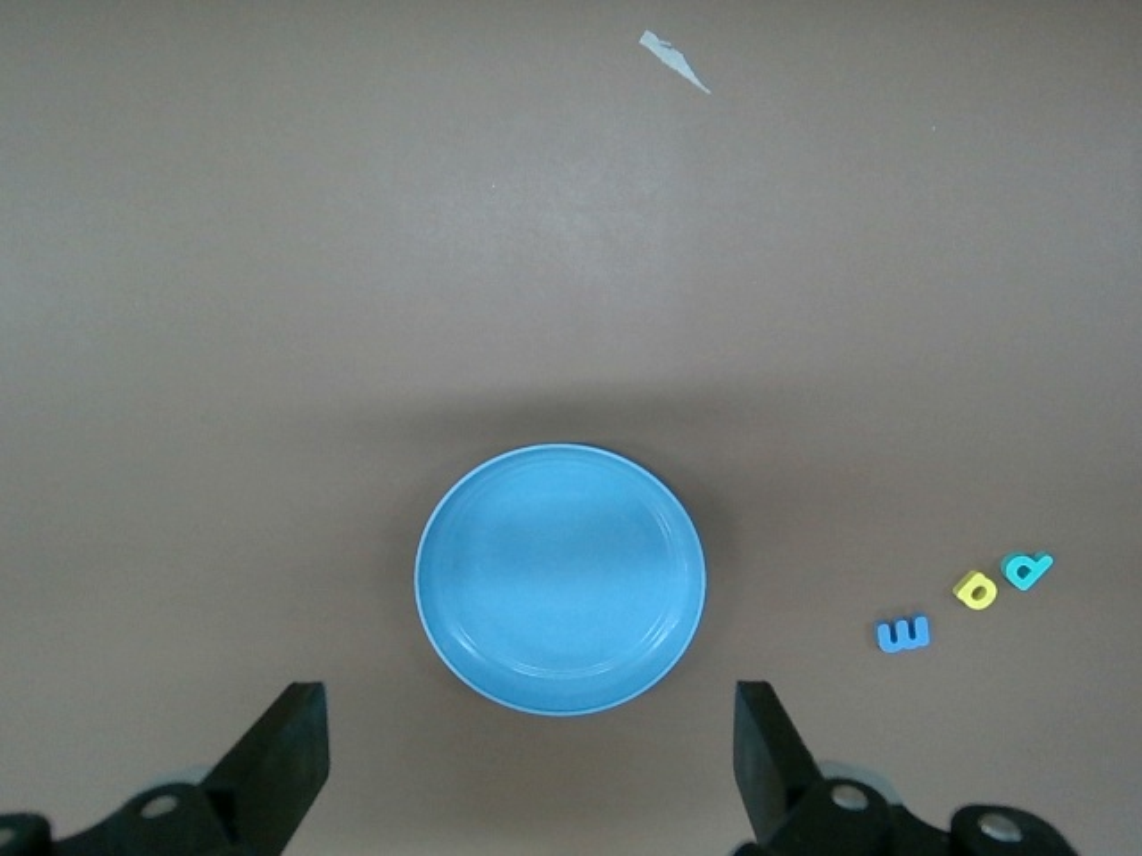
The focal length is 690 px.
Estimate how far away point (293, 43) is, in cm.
42.7
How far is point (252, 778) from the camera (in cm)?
11.5
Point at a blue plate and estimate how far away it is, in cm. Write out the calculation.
Location: (561, 566)
Endpoints: (416, 579), (703, 579)
Span in pixels = 703 - 416 = 287 px
True span ≈ 19.5 cm
Distance from the camera = focal length × true span / span in pixels = 690 × 19.5 / 287 = 46.9 cm
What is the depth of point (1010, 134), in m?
0.438
